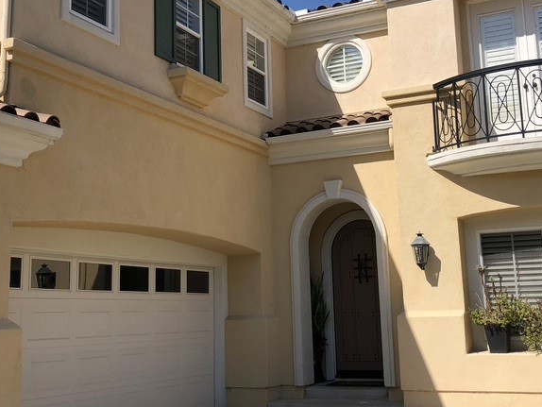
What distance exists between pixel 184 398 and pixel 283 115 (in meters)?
5.51

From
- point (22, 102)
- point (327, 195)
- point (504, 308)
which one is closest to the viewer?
point (22, 102)

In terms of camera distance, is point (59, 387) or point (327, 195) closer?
point (59, 387)

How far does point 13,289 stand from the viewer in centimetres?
904

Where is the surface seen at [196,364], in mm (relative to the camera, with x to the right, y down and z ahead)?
(-1182, 2570, 12328)

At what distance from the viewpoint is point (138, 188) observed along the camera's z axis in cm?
1011

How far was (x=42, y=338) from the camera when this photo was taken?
943cm

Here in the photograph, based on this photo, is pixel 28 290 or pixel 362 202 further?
pixel 362 202

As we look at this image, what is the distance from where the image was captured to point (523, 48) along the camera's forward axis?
11681 mm

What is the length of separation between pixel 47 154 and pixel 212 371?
18.2 ft

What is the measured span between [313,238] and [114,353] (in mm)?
4655

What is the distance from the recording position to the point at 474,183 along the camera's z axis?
1121 cm

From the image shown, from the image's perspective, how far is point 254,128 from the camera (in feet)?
43.5

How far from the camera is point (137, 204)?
397 inches

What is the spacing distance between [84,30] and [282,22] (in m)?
5.47

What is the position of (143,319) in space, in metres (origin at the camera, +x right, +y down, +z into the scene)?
(-1.85, 1.68, 11.21)

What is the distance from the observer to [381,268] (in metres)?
12.3

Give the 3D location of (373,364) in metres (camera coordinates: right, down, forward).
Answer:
(1.82, 2.86, 13.70)

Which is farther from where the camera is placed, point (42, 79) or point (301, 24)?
point (301, 24)

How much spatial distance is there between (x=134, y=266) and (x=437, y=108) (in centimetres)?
511

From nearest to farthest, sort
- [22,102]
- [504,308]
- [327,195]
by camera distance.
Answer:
[22,102] → [504,308] → [327,195]

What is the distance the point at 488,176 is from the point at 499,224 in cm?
75

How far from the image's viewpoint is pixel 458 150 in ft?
35.8
